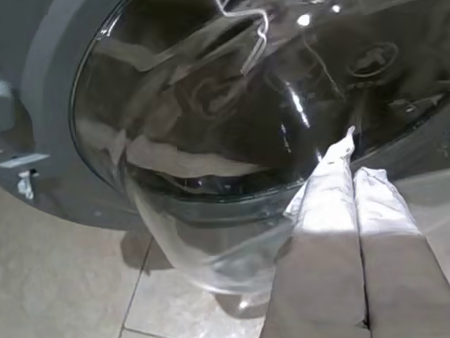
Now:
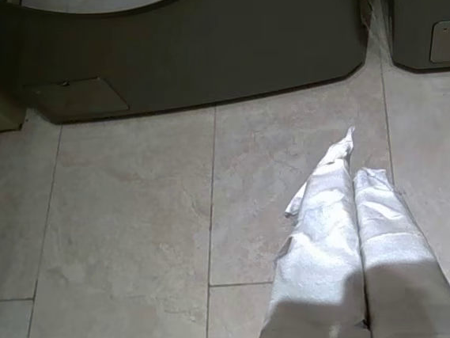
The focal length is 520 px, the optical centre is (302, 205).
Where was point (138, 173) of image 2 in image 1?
hidden
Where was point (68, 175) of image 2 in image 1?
hidden
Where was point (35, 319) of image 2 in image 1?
out of view
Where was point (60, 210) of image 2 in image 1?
out of view
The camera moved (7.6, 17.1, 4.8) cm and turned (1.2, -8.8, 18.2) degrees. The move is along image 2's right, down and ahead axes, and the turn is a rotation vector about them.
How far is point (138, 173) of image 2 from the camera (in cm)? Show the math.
In image 1: hidden, so can't triangulate
Depth ≈ 104.9 cm
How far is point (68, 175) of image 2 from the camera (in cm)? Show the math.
In image 1: hidden, so can't triangulate
Depth ≈ 107.3 cm
